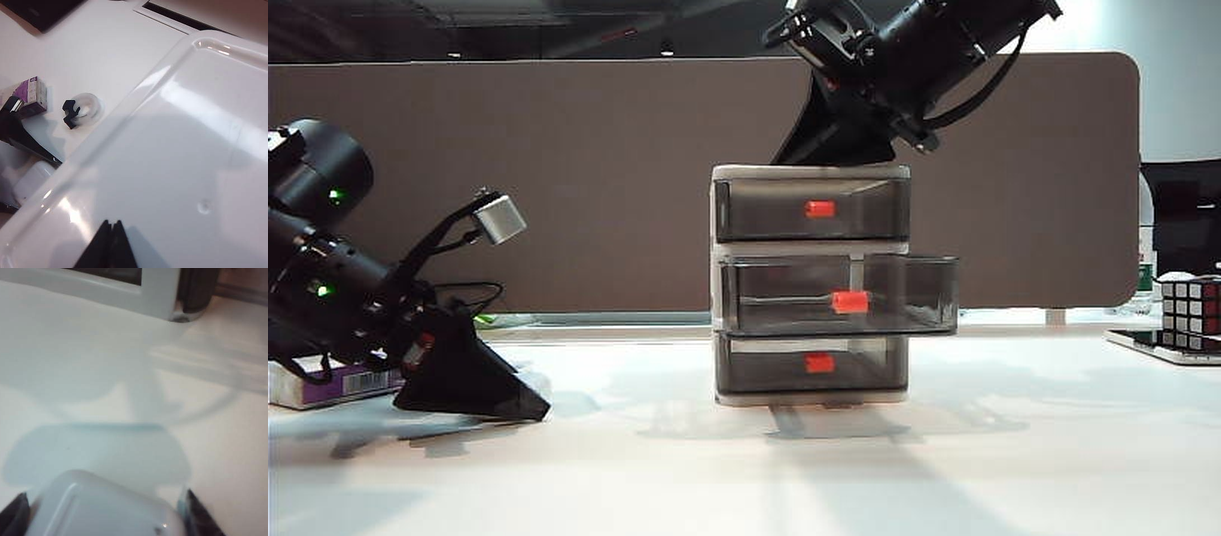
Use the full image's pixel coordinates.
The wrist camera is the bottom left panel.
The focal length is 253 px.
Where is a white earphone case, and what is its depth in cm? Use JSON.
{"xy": [103, 511], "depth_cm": 8.6}
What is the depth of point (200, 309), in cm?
15.3
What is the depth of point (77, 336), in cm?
14.8
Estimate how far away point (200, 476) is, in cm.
10.8
